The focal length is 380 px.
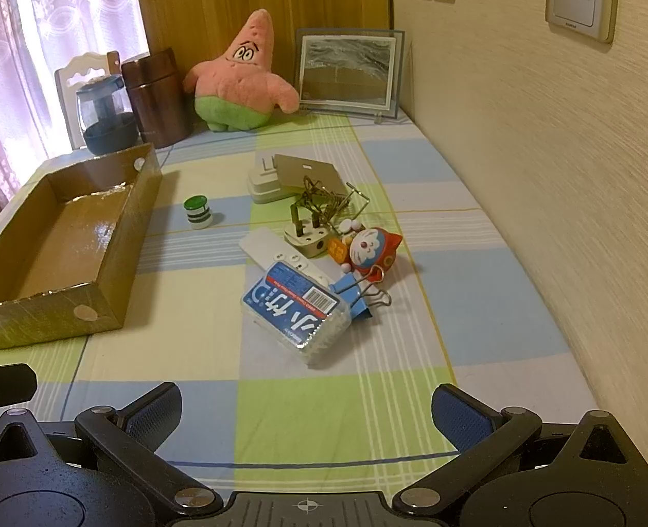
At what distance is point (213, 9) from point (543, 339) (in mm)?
780

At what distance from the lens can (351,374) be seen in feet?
0.977

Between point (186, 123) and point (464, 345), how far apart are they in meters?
0.668

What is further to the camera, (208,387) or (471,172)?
(471,172)

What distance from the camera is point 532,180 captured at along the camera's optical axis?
1.128 feet

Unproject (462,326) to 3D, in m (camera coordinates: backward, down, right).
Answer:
(-0.325, 0.055, 0.124)

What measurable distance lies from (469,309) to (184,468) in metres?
0.279

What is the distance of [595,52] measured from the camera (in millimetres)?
205

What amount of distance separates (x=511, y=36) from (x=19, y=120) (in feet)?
6.620

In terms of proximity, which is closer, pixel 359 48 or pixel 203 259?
pixel 203 259

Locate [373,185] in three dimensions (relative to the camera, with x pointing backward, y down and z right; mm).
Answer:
(-514, -106, 68)

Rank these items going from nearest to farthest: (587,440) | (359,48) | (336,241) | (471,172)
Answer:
1. (587,440)
2. (336,241)
3. (471,172)
4. (359,48)

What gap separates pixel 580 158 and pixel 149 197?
52.1 centimetres

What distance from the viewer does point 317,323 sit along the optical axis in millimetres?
294

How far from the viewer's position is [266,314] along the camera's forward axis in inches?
12.20

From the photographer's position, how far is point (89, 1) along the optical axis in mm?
1106

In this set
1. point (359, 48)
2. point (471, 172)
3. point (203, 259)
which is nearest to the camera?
point (203, 259)

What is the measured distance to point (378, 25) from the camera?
69.0 cm

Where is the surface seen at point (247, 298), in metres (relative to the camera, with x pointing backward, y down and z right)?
(-0.327, 0.029, -0.066)

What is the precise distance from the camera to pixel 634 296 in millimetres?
212

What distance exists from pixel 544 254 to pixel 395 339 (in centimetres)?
17.6

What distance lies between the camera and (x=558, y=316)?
1.046 ft

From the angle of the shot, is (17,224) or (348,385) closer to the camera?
(348,385)
